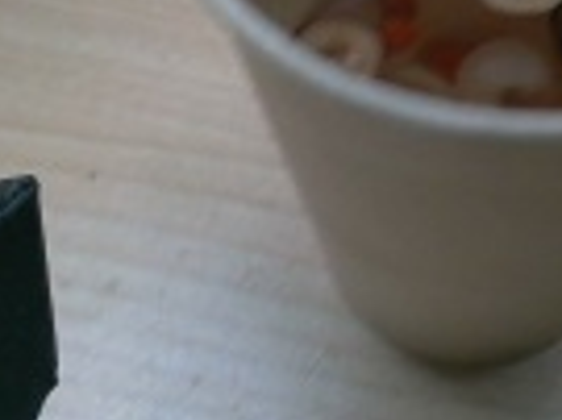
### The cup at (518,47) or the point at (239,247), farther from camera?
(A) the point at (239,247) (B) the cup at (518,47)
A

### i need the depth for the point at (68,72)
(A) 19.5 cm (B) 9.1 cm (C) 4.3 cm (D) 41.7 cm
A

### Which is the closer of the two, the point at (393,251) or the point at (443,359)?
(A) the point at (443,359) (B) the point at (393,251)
B

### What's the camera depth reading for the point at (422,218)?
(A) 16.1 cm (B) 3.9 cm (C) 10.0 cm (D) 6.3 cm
C

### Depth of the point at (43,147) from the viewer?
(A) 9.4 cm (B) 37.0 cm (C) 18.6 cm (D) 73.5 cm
C

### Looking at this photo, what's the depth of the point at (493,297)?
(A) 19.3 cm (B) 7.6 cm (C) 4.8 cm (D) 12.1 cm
D

